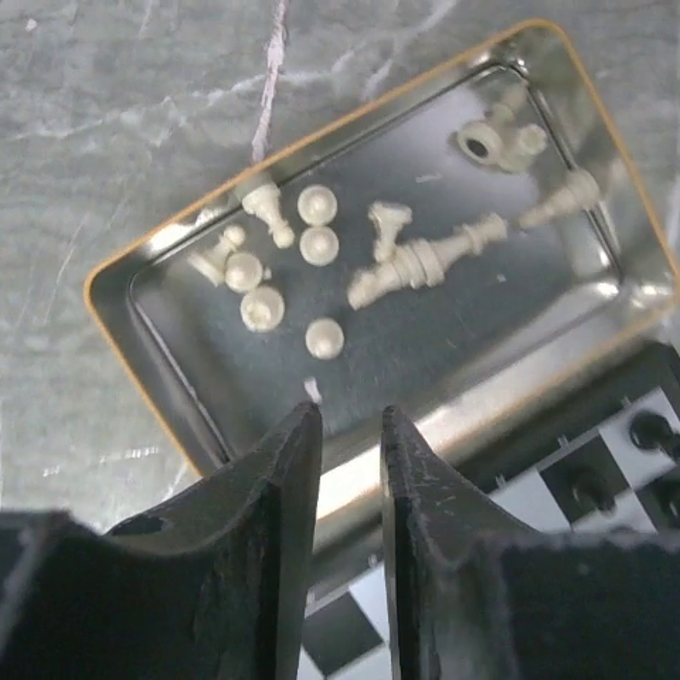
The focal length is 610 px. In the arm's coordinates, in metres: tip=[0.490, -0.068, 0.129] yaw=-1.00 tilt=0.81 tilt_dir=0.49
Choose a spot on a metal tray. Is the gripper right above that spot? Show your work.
Metal tray: pixel (466, 350)
Where the gripper would land: (340, 363)
Error right in the picture ≈ 0.055 m
Error up in the picture ≈ 0.005 m
Picture right, in the arm's axes = (cos(yaw), sin(yaw)) = (cos(-1.00), sin(-1.00)) = (0.540, -0.841)
Picture up, in the arm's axes = (-sin(yaw), cos(yaw)) = (0.841, 0.540)
Move = error right * picture right + error up * picture up = 0.055 * (0.540, -0.841) + 0.005 * (0.841, 0.540) = (0.034, -0.044) m
New position = tip + move = (0.490, -0.068) + (0.034, -0.044) = (0.524, -0.112) m
Length of the move = sqrt(0.034^2 + (-0.044)^2) = 0.056 m
Lined up (within 0.02 m)? 0.056 >= 0.02, so no
